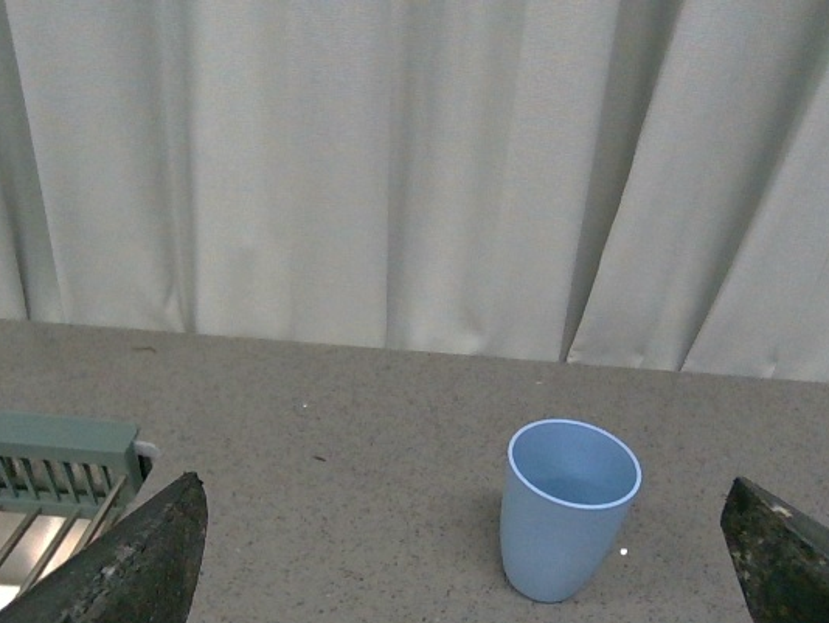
Let me know whether the blue cup exceeds 3 centimeters in width. Reply YES or NO. Answer: YES
Longest visible extent of the blue cup? Round it. Answer: 12 centimeters
Tell me the distance from the camera to the grey-green slatted rack. Round it. Answer: 51 centimeters
Now find how far the blue cup at (567, 510) is from the grey-green slatted rack at (16, 468). Round it. Answer: 44 centimeters
